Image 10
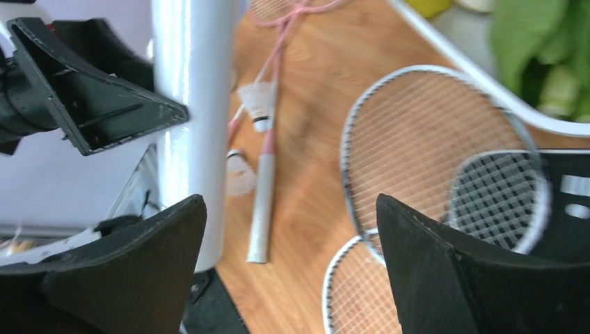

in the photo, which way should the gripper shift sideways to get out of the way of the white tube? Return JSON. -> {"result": "right"}
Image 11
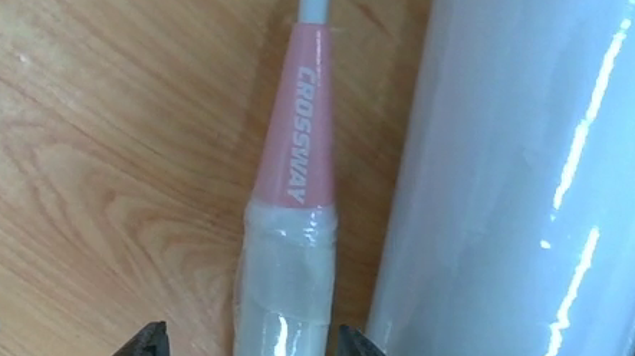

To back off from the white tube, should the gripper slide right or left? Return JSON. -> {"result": "left"}
